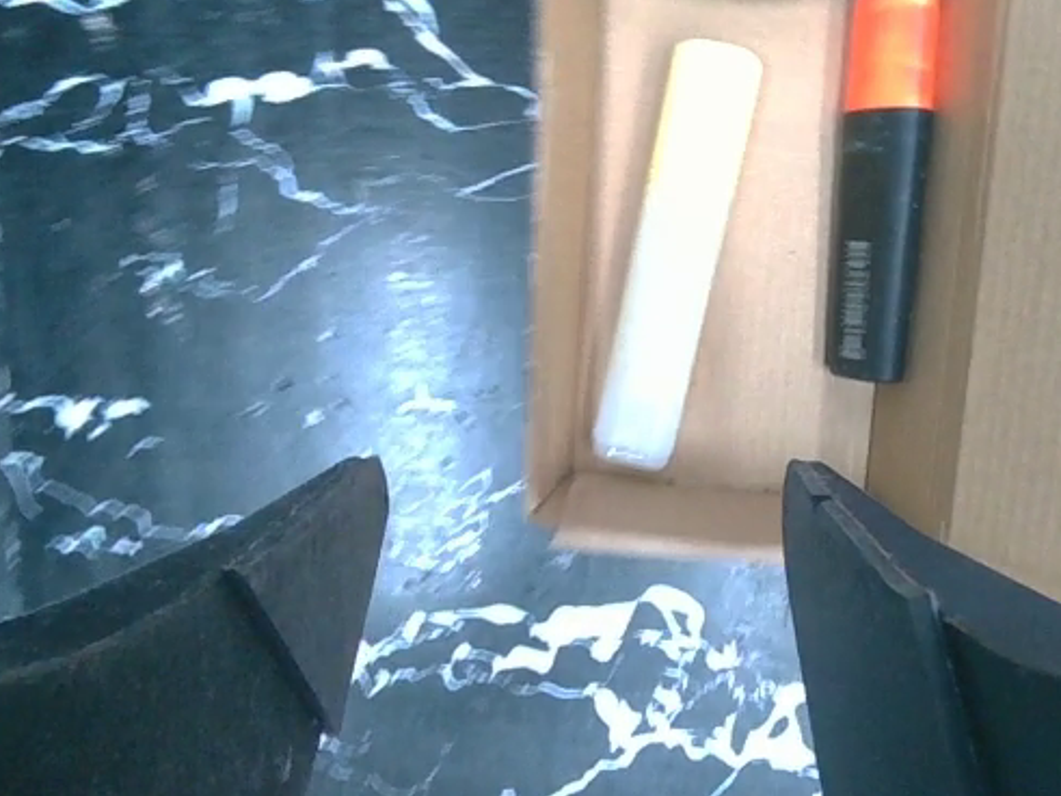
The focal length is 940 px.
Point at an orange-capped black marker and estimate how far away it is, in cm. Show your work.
Location: (889, 100)
Opposite edges: (836, 175), (922, 183)
Apparent span = sqrt((922 - 836)**2 + (183 - 175)**2) = 86 px
Actual span ~ 2.3 cm
Distance = focal length * actual span / apparent span = 940 * 2.3 / 86 = 25.1 cm
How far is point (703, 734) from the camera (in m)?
0.29
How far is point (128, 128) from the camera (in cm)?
27.5
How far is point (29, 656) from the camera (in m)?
0.07
